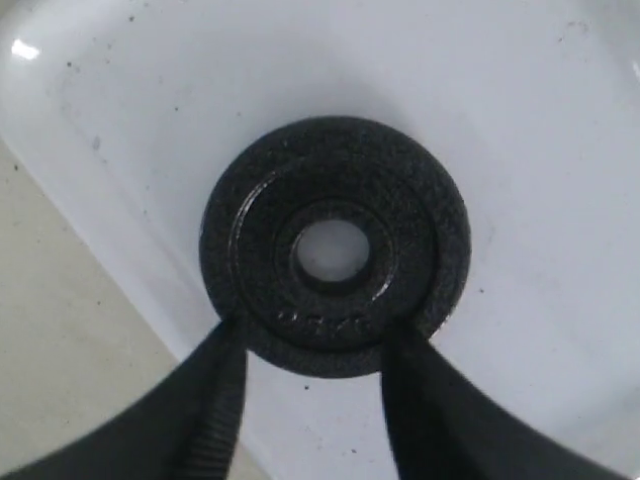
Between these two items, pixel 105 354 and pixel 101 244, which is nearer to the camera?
pixel 101 244

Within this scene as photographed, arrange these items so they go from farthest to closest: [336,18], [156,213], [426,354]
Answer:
1. [156,213]
2. [336,18]
3. [426,354]

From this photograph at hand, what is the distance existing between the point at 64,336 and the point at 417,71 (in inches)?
6.49

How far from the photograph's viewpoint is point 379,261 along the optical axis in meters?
0.172

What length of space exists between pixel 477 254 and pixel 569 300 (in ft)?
0.127

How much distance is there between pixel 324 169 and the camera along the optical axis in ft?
0.534

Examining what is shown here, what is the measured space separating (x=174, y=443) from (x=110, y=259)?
0.124m

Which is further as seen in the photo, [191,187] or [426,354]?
[191,187]

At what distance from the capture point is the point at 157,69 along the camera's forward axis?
167 mm

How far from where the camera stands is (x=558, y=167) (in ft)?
0.565

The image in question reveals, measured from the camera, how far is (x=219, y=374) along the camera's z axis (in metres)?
0.094

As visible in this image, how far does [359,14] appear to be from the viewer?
16.1 cm

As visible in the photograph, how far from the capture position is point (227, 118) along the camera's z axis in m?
0.171

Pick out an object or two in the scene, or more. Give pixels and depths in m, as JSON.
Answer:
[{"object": "black plate", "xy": [400, 200], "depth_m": 0.166}, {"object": "white tray", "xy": [522, 110], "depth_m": 0.167}]

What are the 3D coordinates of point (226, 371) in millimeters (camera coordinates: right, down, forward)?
(-18, 26, 99)

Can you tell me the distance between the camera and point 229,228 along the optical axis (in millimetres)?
168

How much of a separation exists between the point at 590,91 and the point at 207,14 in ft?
0.422

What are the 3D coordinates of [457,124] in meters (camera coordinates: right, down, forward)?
(0.047, -0.039, 0.169)
